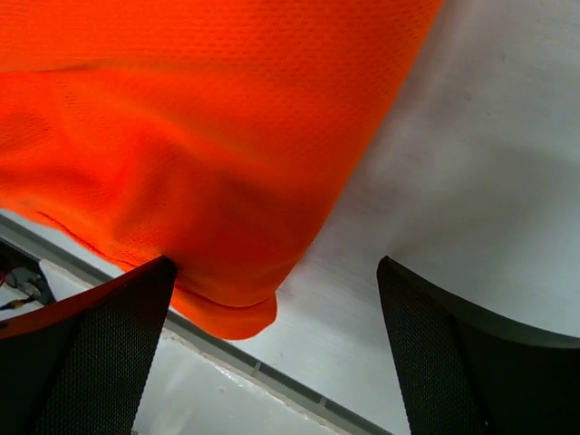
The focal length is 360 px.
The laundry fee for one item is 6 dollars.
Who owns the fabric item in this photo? The photo can't tell.
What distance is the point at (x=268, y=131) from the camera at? 10.1cm.
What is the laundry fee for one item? 6 dollars
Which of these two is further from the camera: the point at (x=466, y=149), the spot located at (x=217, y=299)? The spot located at (x=217, y=299).
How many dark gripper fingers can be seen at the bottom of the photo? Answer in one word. Two
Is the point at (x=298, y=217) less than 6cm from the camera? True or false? False.
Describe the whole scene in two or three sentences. A bright orange piece of textured fabric lies across a pale, whitish surface. Two dark gripper fingers reach in from the bottom of the view, and a grey strip runs along the edge of the surface at the lower left.
